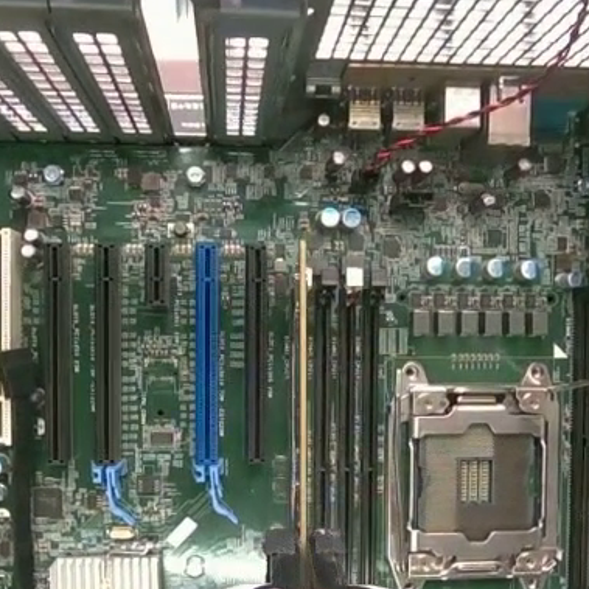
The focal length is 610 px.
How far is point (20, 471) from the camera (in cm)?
24.5
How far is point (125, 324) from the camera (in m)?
0.255
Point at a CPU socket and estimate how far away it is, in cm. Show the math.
Pixel: (473, 474)
Opposite edges: (472, 386), (472, 577)
Size in pixels = 577 − 386 = 191 px
Physical size ≈ 8.3 cm
Depth = focal length × physical size ÷ size in pixels = 610 × 8.3 ÷ 191 = 26.5 cm
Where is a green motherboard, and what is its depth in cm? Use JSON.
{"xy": [451, 258], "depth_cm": 26.3}
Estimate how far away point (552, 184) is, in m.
0.266
